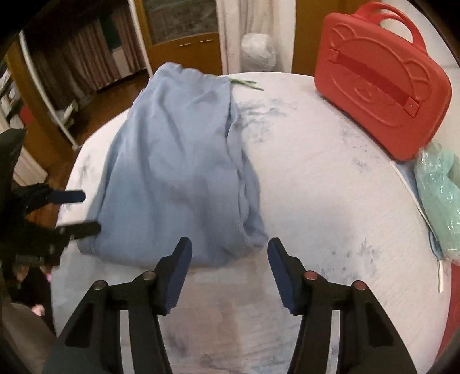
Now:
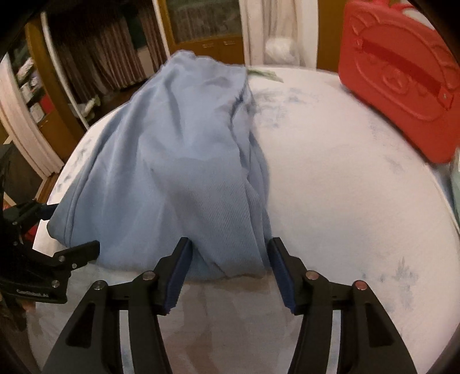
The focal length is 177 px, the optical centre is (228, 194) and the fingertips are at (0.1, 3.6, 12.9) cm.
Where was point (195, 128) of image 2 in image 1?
[195, 147]
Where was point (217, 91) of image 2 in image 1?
[208, 107]
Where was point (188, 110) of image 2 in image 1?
[186, 129]
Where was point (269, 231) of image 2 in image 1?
[262, 229]
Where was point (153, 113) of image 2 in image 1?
[156, 133]
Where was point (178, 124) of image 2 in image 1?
[180, 144]
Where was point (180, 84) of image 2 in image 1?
[173, 101]
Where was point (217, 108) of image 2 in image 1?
[211, 126]
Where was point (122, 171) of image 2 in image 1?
[136, 189]
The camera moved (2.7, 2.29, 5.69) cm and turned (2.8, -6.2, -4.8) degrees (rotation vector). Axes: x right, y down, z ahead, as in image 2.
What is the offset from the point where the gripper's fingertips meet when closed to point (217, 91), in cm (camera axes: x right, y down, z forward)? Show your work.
Same point in image 1: (208, 107)
Lens distortion: too large to triangulate
Estimated depth ≈ 23.7 cm
Right of the camera ≈ -1.6 cm
Down from the camera ≈ -15.9 cm
Offset = (right, down, depth) − fingertips = (-1.6, -15.9, 23.7) − (0.1, 3.6, 12.9) = (-1.7, -19.5, 10.8) cm
If I closed now, would that point be between the fingertips? no
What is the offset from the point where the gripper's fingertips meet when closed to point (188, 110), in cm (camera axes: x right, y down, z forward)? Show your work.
Same point in image 1: (186, 129)
Lens distortion: too large to triangulate
Estimated depth ≈ 20.7 cm
Right of the camera ≈ -5.1 cm
Down from the camera ≈ -11.1 cm
Offset = (right, down, depth) − fingertips = (-5.1, -11.1, 20.7) − (0.1, 3.6, 12.9) = (-5.2, -14.7, 7.8) cm
If I closed now, would that point be between the fingertips? no
